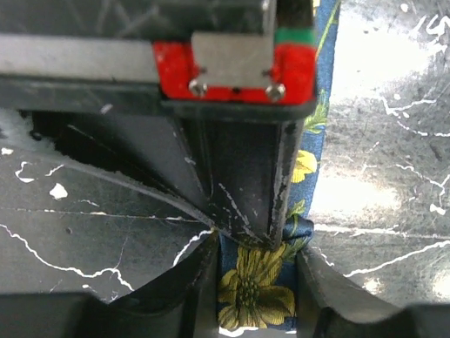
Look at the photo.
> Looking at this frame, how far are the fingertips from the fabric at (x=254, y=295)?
~0.029m
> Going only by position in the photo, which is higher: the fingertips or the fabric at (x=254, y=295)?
the fingertips
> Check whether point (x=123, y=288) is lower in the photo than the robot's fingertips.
yes
